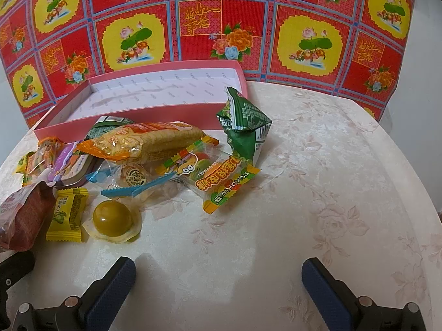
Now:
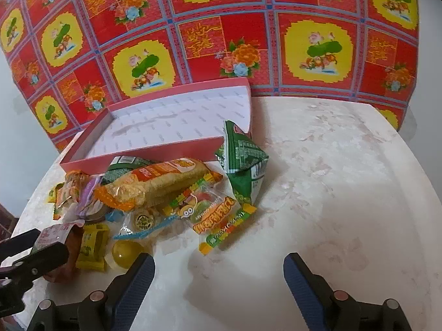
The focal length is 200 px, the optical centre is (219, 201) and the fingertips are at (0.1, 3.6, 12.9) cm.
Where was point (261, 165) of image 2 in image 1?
[264, 129]
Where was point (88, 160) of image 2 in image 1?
[67, 123]
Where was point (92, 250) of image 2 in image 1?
[68, 216]
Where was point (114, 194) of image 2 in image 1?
[102, 146]
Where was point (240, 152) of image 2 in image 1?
[247, 112]
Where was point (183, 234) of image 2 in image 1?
[177, 197]
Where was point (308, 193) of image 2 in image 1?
[304, 164]
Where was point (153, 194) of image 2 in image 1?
[149, 148]
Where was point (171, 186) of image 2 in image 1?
[169, 142]
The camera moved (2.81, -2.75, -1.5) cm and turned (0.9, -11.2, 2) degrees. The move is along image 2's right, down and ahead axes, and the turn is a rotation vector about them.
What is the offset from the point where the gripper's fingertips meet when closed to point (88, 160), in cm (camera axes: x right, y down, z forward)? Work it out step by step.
In image 1: (67, 123)
Lens distortion: too large to triangulate
Depth ~ 21.7 cm
Right of the camera ~ -17.2 cm
Down from the camera ~ -5.5 cm
From the fingertips = (right, down, depth) - fingertips = (-17.2, -5.5, 21.7) - (0.1, 3.6, 12.9) = (-17.3, -9.1, 8.8) cm
Would the fingertips close on that exact spot? no
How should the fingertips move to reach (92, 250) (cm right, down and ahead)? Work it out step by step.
In image 1: (68, 216)
Lens distortion: noticeable, but triangulation still works here
Without the rotation = (68, 216) rotated by (-0.9, 11.2, -2) degrees = (122, 221)
Disparity in x = 122 - 92 = 30 px
Pixels from centre = 122 - 219 = -97 px
Depth = (focal length * move right - pixels from centre * move ahead) / disparity = (200 * 2.81 - (-97) * (-1.5)) / 30 = (562 - 145.5) / 30 = 416.5 / 30 = 13.9 cm
Right of the camera ~ -10.6 cm
Down from the camera ~ 4.0 cm
From the fingertips = (right, down, depth) - fingertips = (-10.6, 4.0, 13.9) - (0.1, 3.6, 12.9) = (-10.7, 0.4, 1.0) cm
Would the fingertips close on that exact spot? no
